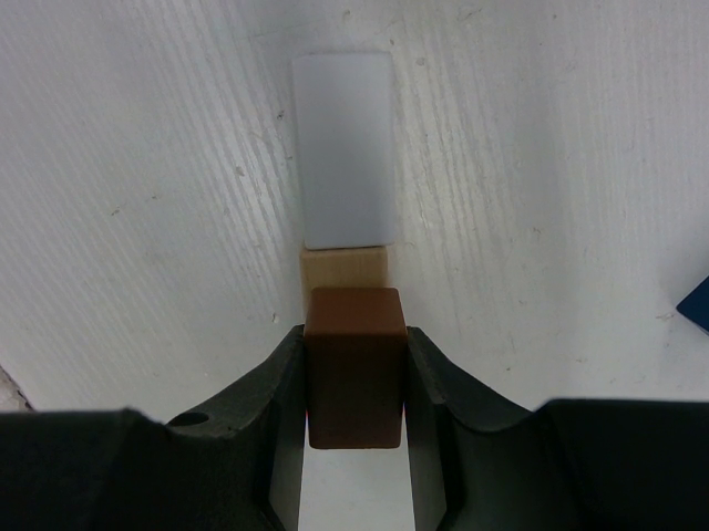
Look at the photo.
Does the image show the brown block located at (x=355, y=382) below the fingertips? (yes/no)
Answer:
Yes.
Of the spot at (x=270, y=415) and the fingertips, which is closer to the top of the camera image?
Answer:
The fingertips.
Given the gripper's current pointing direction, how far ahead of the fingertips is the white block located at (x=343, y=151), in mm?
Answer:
40 millimetres.
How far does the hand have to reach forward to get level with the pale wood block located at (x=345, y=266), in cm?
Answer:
1.8 centimetres.
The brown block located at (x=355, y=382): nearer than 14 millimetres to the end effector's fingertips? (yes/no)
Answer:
No.
